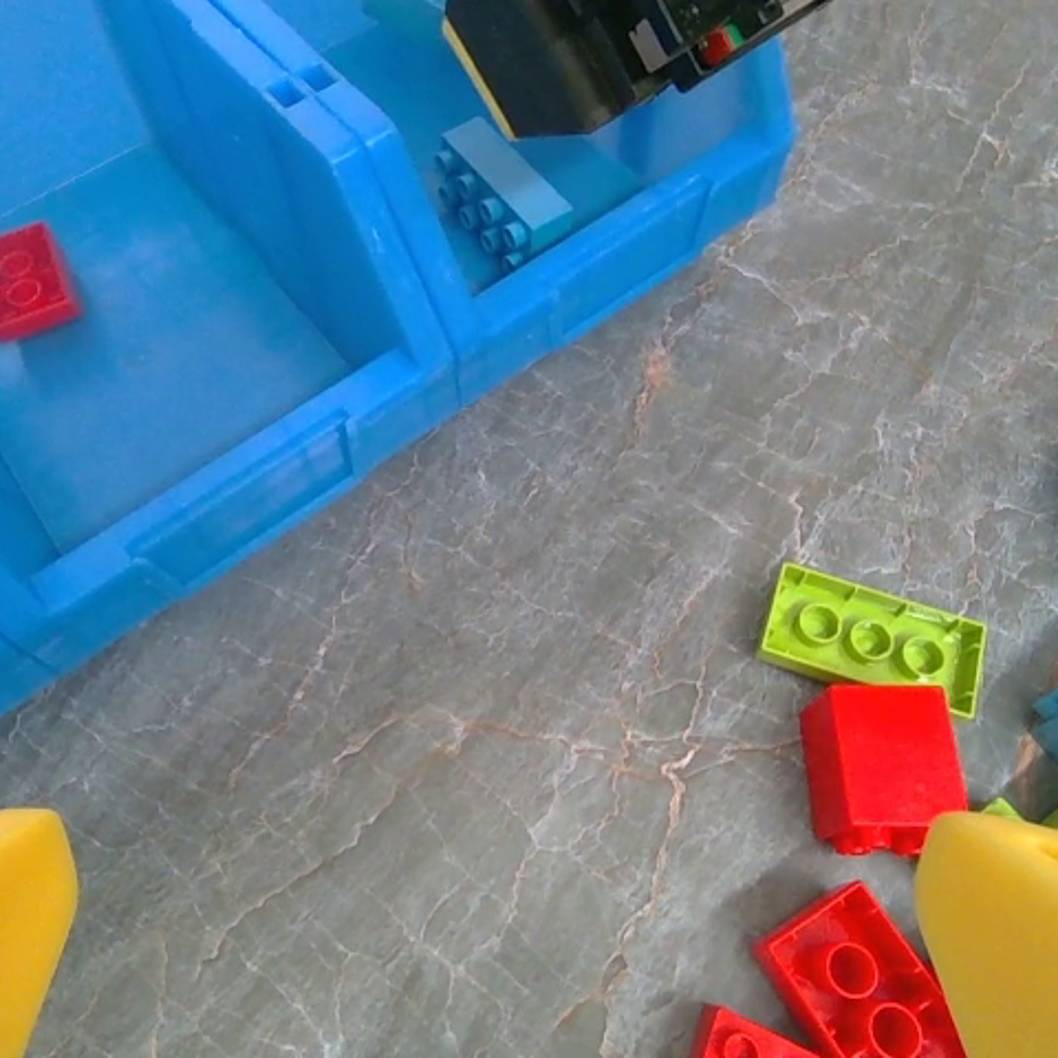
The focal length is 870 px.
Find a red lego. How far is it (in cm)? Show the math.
Position in the image: (880, 743)
Opposite edges: (873, 685), (895, 851)
Span in pixels = sqrt((895 - 873)^2 + (851 - 685)^2) = 167 px
True span ≈ 4.6 cm
Distance from the camera = focal length * true span / span in pixels = 870 * 4.6 / 167 = 24.0 cm
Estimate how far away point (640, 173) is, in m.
0.368
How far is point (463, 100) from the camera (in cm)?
39.9
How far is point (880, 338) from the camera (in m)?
0.334
